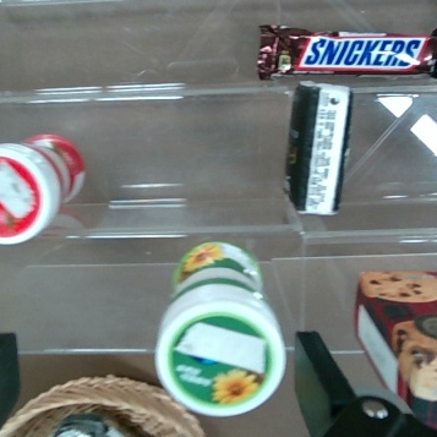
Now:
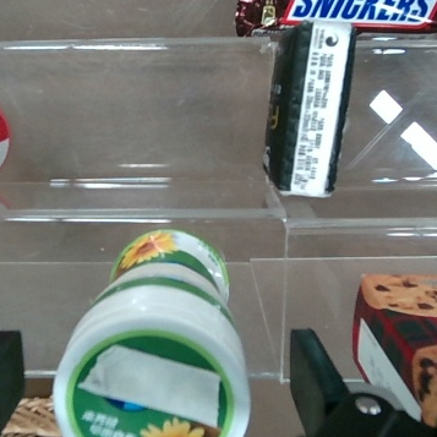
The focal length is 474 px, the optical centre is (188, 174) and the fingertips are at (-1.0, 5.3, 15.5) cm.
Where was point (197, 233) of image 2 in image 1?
[236, 243]
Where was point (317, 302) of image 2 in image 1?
[328, 292]
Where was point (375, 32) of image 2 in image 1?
[372, 74]
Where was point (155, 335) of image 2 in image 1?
[222, 316]
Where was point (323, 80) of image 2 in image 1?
[329, 129]
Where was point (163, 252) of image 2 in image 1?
[215, 259]
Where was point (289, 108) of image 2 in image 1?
[304, 150]
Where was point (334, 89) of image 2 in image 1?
[337, 136]
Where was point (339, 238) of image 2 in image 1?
[344, 245]
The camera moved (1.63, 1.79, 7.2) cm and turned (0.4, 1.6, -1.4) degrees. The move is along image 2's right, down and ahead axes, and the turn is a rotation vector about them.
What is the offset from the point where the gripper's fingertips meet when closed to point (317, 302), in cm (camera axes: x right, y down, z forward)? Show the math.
Match in image 1: (328, 292)
Lens distortion: small
Corrected for the turn = (328, 292) rotated by (-0.4, -1.6, 1.4) degrees = (311, 298)
Parallax in x = 311 - 317 = -6 px, too small to triangulate
Depth by eye ≈ 21.1 cm
Right of the camera = (x - centre x) × depth / focal length = (317 - 188) × 21.1 / 474 = 5.7 cm
Down from the camera = (y - centre y) × depth / focal length = (302 - 174) × 21.1 / 474 = 5.7 cm
Offset = (right, down, depth) - fingertips = (5.7, 5.7, 21.1) - (-1.0, 5.3, 15.5) = (6.7, 0.4, 5.6) cm
Would closing now pinch that exact spot? no
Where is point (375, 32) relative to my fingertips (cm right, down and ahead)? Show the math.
Match in image 1: (372, 74)
Lens distortion: small
Corrected for the turn = (372, 74) rotated by (-0.4, -1.6, 1.4) degrees = (359, 83)
Parallax in y = 83 - 32 = 51 px
Pixels from centre = 83 - 174 = -91 px
Depth = (focal length × move down - pixels from centre × move ahead) / parallax = (474 × 1.79 - (-91) × 7.2) / 51 = (848.46 - (-655.2)) / 51 = 1503.66 / 51 = 29.5 cm
Right of the camera = (x - centre x) × depth / focal length = (375 - 188) × 29.5 / 474 = 11.6 cm
Down from the camera = (y - centre y) × depth / focal length = (32 - 174) × 29.5 / 474 = -8.8 cm
Offset = (right, down, depth) - fingertips = (11.6, -8.8, 29.5) - (-1.0, 5.3, 15.5) = (12.6, -14.1, 14.0) cm
Would closing now pinch that exact spot? no
